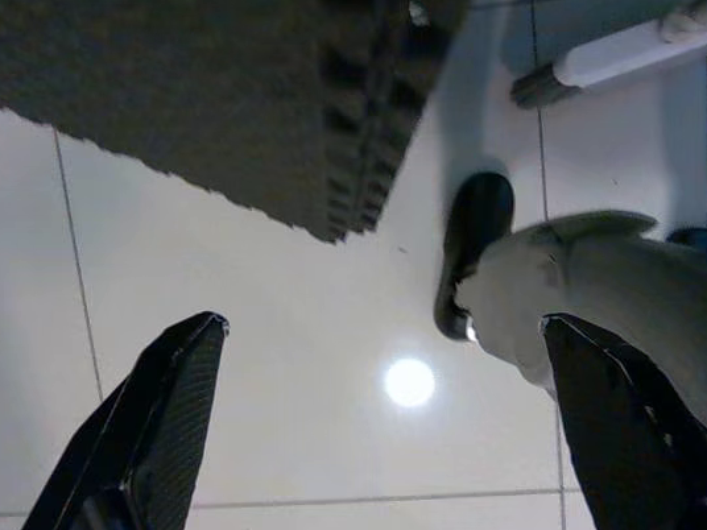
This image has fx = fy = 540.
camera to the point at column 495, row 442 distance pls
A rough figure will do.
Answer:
Roughly 0.64 m from the viewpoint.
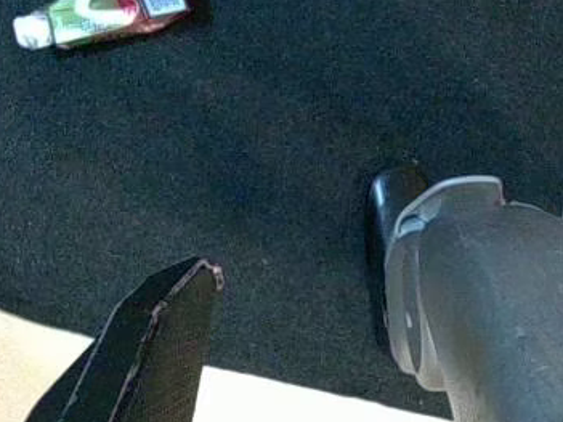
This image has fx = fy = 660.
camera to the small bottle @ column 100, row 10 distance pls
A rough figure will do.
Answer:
Roughly 0.61 m from the viewpoint.
